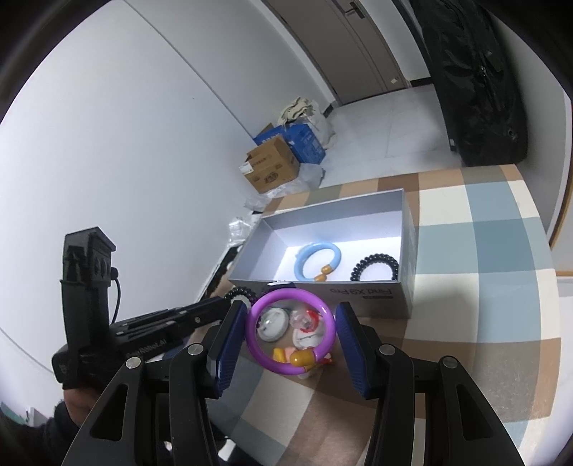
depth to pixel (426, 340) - 143 millimetres.
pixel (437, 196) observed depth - 222 millimetres.
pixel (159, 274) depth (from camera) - 901 millimetres.
